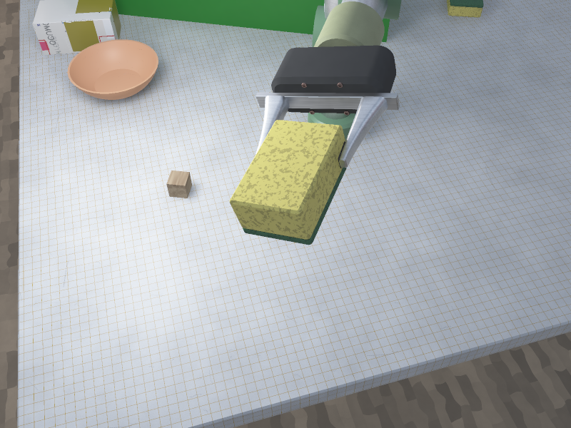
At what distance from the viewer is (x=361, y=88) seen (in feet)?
1.686

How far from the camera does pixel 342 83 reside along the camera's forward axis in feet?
1.694

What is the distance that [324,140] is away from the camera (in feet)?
1.545

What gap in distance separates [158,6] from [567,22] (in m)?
0.727

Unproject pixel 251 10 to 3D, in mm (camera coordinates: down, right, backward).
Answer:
(-351, -58, -1017)

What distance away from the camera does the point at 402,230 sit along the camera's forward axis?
75.1 centimetres

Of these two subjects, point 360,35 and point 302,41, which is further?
point 302,41

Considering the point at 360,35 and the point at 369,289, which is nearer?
the point at 360,35

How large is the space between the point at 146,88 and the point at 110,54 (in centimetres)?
9.2

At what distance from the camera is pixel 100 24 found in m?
0.963

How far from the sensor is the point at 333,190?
18.99 inches

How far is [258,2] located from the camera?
39.47 inches

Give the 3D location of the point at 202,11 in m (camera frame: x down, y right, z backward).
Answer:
(-0.357, -0.146, -1.037)

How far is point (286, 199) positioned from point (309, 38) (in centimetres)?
65.3

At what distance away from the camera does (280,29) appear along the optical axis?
103.5cm

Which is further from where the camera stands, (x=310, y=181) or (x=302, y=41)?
(x=302, y=41)

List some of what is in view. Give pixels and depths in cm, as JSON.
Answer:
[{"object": "bowl", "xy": [113, 68], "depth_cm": 96.2}, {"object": "box", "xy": [75, 24], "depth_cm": 95.9}]

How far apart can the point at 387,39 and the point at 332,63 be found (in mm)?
532
